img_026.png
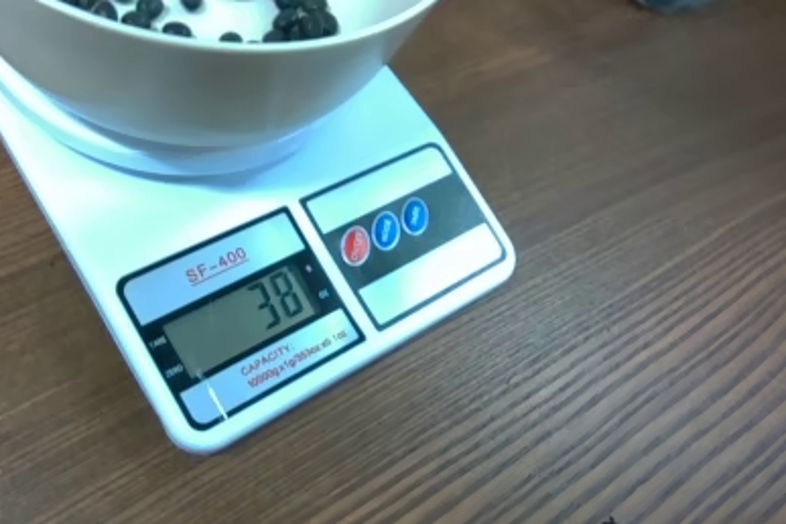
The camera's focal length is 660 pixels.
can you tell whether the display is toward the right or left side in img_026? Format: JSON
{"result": "left"}
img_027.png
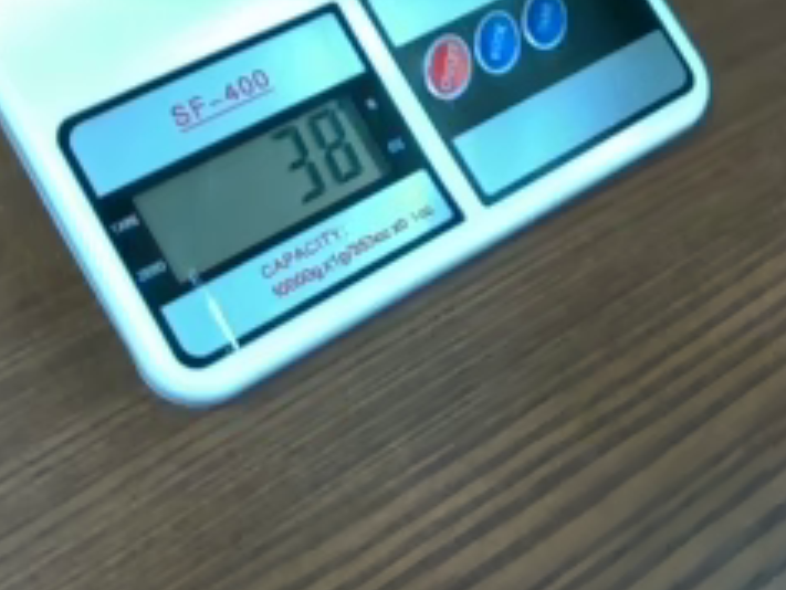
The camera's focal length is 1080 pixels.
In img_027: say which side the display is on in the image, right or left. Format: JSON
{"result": "left"}
